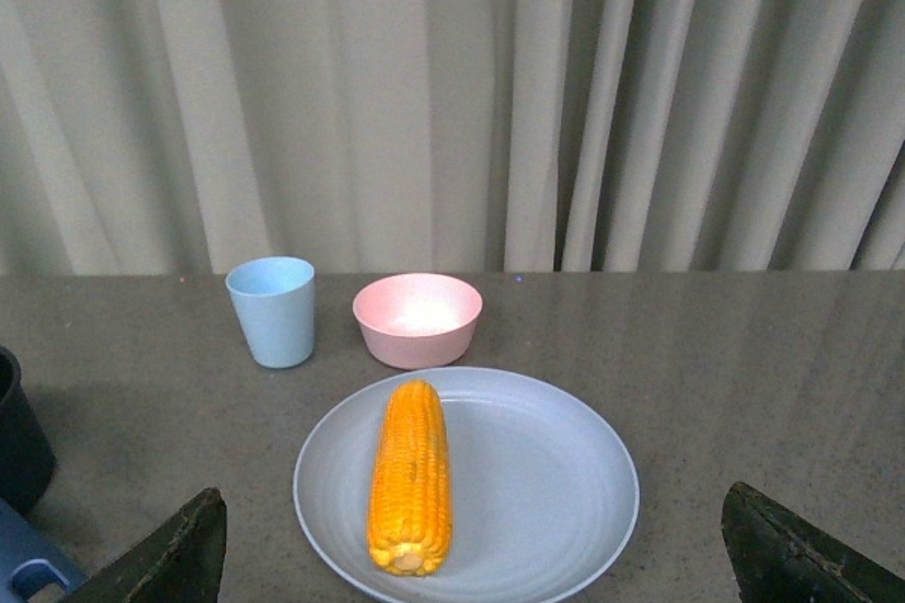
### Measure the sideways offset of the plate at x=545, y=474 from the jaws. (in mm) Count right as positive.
77

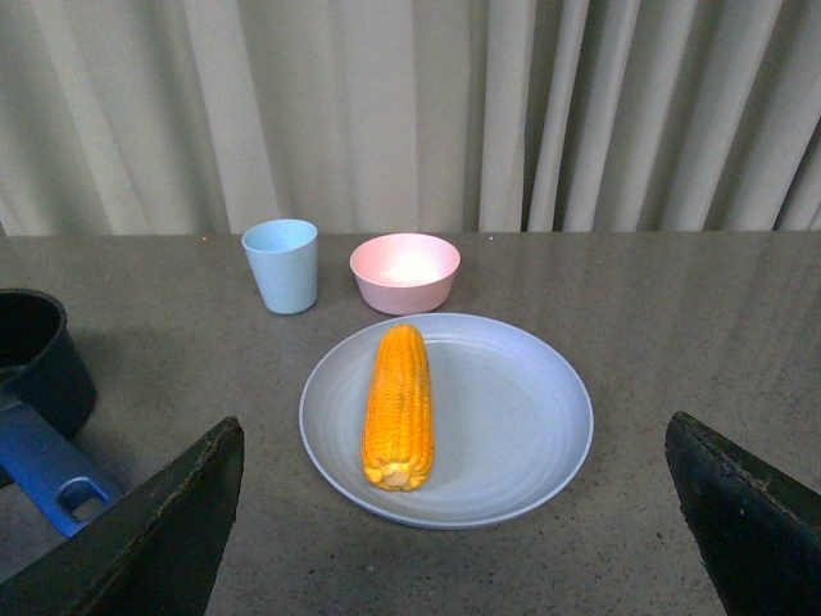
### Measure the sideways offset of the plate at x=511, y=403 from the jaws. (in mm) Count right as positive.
74

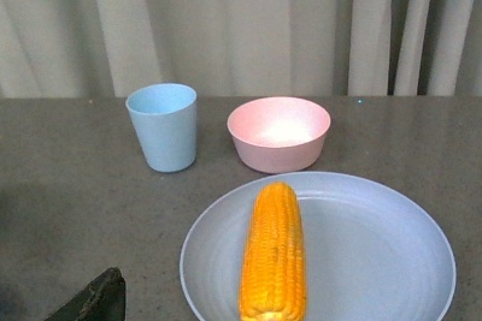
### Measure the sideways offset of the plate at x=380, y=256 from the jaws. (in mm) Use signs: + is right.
77

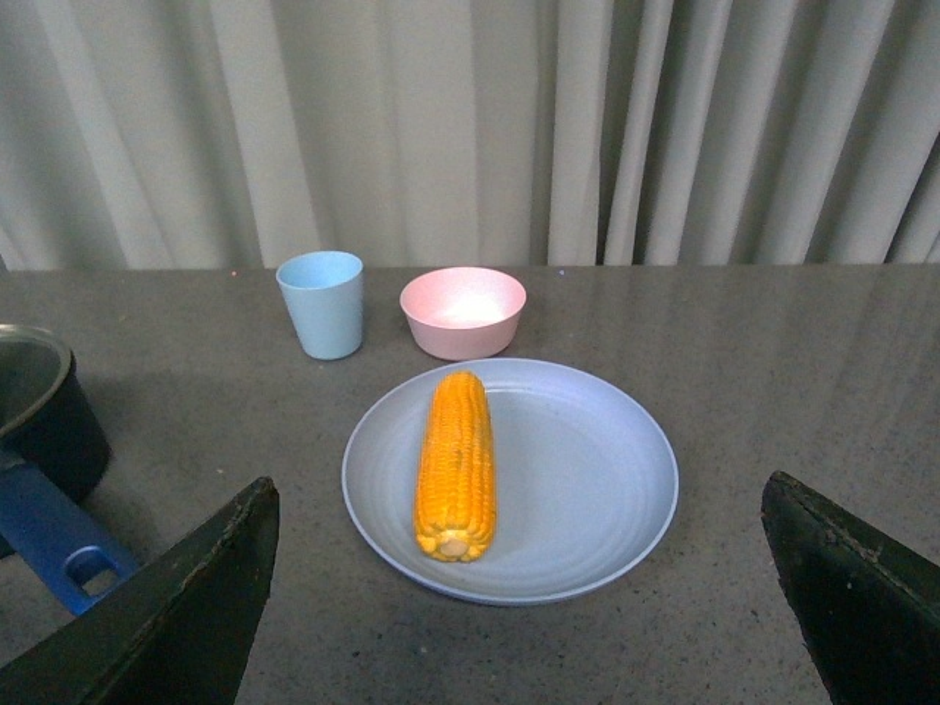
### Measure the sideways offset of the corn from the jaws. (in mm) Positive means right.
-17

